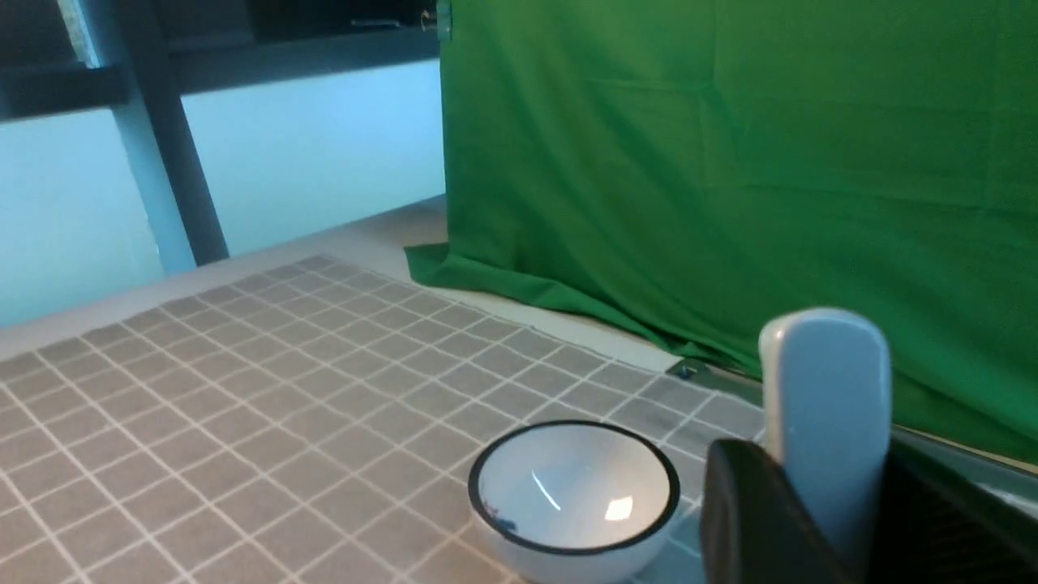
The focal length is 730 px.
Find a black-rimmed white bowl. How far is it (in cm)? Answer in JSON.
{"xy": [574, 487], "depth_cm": 43.3}
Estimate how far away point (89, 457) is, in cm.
51.5
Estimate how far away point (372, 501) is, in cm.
46.5
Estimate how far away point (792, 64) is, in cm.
51.0
